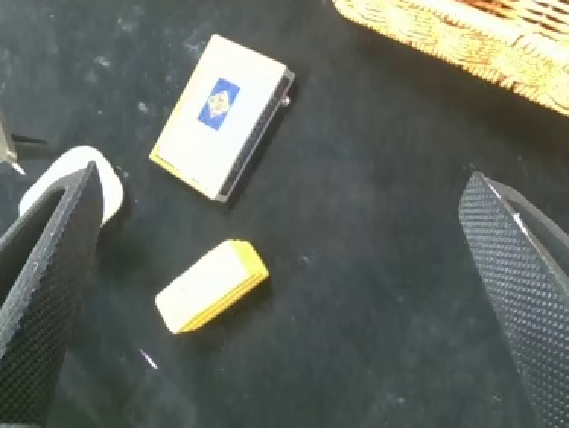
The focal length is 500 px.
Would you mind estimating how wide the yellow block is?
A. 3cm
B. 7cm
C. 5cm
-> A.
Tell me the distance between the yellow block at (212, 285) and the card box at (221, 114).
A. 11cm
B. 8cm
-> A.
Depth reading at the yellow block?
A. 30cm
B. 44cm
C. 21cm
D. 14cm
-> A.
